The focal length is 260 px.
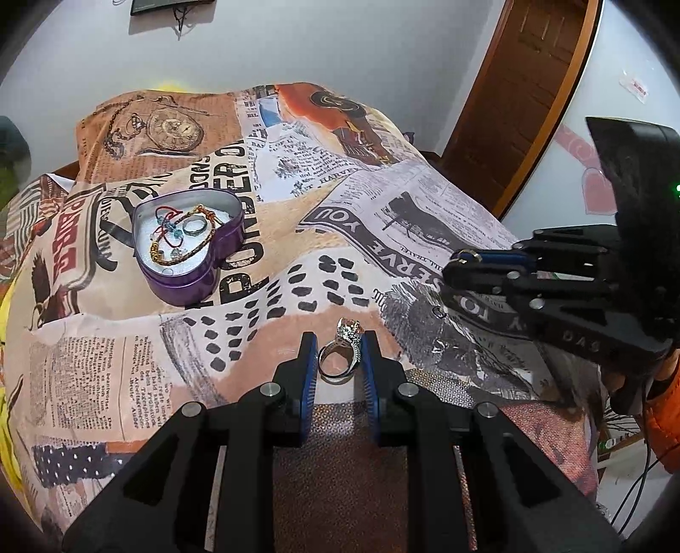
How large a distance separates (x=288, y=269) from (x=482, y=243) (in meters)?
0.24

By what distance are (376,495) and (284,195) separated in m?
0.27

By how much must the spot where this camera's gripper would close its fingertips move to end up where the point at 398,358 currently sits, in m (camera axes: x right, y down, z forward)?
(0.032, 0.011, 0.005)

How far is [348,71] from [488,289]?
5.259 ft

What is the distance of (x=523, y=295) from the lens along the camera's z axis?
0.11m

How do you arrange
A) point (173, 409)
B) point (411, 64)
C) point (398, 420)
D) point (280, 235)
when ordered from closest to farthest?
point (398, 420), point (173, 409), point (280, 235), point (411, 64)

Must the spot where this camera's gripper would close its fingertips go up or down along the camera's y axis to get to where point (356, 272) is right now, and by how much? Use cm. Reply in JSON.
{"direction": "up", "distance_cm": 3.6}

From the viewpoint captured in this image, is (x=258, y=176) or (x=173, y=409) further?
(x=258, y=176)

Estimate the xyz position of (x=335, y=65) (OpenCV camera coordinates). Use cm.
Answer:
(-2.6, -118.0, 113.5)

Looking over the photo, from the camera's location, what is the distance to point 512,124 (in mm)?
1337

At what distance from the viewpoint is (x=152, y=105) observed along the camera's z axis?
0.35 metres

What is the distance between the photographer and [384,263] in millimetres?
191

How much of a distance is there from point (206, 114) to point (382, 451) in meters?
0.67

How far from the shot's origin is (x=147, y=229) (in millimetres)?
173

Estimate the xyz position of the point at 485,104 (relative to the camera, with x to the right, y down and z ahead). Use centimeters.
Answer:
(111.1, -130.3, 146.5)

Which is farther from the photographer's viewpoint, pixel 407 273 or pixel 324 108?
pixel 324 108

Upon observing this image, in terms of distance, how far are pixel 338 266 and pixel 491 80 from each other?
2.19 meters

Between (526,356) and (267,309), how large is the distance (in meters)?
0.16

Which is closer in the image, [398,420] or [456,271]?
[398,420]

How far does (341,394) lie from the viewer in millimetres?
114

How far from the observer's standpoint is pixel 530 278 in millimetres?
110

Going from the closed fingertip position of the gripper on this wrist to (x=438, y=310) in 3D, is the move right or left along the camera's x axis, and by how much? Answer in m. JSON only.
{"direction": "right", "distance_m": 0.066}

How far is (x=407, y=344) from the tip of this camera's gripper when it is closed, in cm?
4.1

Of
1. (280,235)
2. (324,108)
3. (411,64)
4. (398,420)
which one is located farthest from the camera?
(411,64)

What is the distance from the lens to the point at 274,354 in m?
0.13

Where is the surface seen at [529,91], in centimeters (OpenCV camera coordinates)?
(130.8, -126.0, 110.1)

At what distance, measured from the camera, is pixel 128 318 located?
0.14 m
